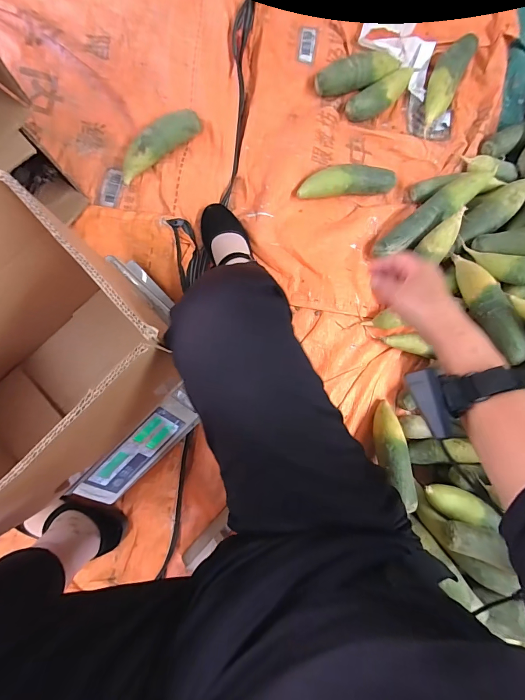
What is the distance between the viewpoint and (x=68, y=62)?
0.693 m

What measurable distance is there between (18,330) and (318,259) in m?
0.549

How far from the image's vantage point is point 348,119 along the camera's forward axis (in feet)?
2.412

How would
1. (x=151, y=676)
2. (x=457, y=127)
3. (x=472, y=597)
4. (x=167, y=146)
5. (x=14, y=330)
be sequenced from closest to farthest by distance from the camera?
1. (x=151, y=676)
2. (x=14, y=330)
3. (x=472, y=597)
4. (x=167, y=146)
5. (x=457, y=127)

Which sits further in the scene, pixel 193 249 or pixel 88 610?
pixel 193 249

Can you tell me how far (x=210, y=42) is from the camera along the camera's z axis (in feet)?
2.312

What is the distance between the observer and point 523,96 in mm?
794

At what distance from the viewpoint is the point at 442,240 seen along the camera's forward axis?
67.2 centimetres

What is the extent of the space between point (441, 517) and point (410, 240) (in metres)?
0.542

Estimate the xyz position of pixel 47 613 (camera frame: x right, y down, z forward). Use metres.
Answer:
(-0.213, 0.261, 0.339)

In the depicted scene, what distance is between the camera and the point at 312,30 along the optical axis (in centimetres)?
75.4

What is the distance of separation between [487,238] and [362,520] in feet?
2.055

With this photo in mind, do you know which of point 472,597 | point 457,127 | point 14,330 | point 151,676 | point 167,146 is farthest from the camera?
point 457,127

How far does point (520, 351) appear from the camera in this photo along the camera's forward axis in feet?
2.055

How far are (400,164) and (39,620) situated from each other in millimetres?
964

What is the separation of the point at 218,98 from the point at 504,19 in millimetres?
684

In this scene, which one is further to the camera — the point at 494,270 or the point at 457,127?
the point at 457,127

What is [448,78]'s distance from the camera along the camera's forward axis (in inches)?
28.76

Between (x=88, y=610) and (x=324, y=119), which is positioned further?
(x=324, y=119)

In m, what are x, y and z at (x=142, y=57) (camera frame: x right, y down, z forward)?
(-0.246, -0.602, 0.703)

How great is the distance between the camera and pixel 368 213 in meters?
0.741

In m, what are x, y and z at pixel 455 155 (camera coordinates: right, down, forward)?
(0.440, -0.444, 0.779)

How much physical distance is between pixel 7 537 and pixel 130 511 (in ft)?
0.757
